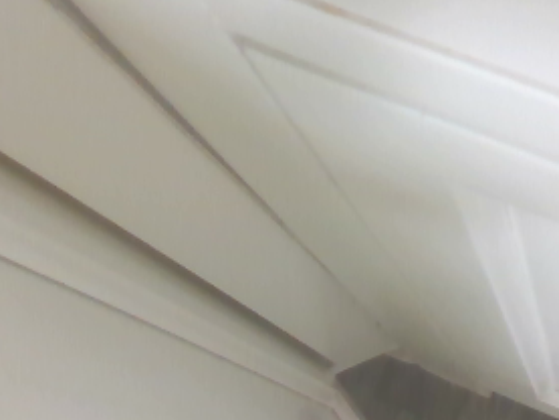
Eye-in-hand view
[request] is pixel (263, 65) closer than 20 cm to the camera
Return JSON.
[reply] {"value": false}
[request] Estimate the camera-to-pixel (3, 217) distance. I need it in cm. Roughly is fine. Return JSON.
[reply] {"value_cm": 38}
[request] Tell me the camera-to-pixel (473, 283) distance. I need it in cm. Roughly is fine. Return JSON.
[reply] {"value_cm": 46}
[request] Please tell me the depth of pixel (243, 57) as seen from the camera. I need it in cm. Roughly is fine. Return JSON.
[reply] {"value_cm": 30}
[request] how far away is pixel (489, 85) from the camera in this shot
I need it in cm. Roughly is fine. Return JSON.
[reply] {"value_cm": 24}
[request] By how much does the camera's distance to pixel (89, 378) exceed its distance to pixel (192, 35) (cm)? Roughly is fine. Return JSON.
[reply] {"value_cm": 9}
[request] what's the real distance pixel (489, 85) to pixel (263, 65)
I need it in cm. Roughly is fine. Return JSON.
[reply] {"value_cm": 7}
